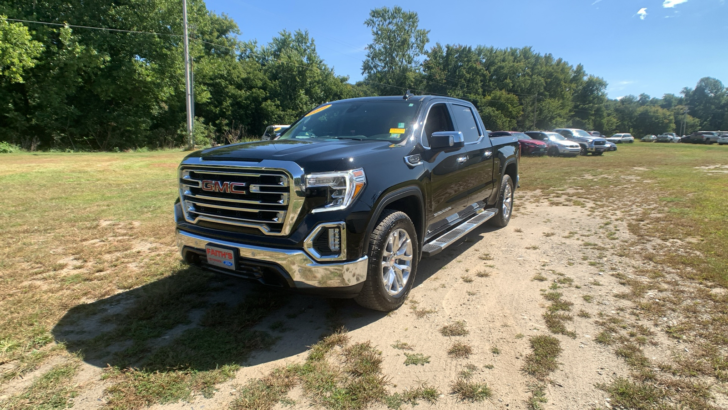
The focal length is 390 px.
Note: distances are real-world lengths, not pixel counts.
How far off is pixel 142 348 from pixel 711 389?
3.79 metres

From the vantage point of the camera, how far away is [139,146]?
28.4 m

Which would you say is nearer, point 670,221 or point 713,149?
point 670,221

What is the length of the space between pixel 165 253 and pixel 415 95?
3.69m

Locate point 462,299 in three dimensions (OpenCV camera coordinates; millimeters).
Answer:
(962, 922, 3834)

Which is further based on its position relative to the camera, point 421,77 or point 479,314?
point 421,77

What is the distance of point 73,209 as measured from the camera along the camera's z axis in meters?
7.37

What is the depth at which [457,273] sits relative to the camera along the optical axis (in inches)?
179

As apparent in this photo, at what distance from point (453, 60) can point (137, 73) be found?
47527 mm

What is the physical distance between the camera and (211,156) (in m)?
3.33

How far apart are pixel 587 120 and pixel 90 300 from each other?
281ft

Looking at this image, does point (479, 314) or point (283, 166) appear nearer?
point (283, 166)

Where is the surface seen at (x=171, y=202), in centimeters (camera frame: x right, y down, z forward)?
(-409, -6, 834)

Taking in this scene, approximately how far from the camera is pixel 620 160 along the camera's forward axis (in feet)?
69.5

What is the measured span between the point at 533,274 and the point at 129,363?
396 centimetres

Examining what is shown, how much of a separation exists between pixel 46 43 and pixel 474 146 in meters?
27.4

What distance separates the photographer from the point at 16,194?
8.61 m

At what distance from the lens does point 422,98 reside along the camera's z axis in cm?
442

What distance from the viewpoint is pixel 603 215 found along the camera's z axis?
7.39 meters

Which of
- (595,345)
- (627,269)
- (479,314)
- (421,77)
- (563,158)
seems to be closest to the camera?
(595,345)

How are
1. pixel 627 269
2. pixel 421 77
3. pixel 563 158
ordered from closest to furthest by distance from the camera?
pixel 627 269 → pixel 563 158 → pixel 421 77

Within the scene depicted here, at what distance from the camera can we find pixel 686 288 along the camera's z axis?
3.91 m

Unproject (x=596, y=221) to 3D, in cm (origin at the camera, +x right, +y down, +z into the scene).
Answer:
(414, 29, 699)
